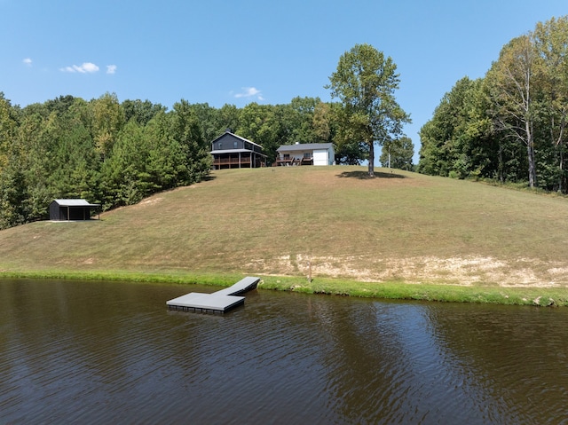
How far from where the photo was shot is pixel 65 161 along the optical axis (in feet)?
205

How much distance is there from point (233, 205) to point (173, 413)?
1650 inches

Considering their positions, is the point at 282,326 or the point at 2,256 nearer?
the point at 282,326

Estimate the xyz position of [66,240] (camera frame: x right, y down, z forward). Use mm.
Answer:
(-26183, 3306, 42781)

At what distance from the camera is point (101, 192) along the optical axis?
59406 millimetres

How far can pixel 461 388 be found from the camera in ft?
39.3

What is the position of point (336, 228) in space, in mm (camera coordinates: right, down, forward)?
(5641, 1707, 38031)

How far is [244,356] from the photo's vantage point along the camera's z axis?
14.4 metres

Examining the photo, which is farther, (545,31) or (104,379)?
(545,31)

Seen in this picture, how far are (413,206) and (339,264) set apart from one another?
19332mm

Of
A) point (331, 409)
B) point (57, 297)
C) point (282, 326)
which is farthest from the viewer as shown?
point (57, 297)

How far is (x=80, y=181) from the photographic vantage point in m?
58.4

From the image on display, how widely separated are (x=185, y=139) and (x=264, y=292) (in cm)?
4969

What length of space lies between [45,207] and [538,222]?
6562 centimetres

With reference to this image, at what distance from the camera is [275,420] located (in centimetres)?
999

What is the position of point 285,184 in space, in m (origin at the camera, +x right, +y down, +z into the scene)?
(0.24, -5.07, 63.53)

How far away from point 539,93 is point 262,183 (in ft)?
160

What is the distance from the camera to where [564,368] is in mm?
13352

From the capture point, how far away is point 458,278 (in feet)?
85.1

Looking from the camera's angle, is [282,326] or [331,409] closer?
[331,409]

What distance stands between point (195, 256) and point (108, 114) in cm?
5679

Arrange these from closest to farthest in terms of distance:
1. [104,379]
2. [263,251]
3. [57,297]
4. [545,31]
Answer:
1. [104,379]
2. [57,297]
3. [263,251]
4. [545,31]

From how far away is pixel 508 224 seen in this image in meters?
35.6
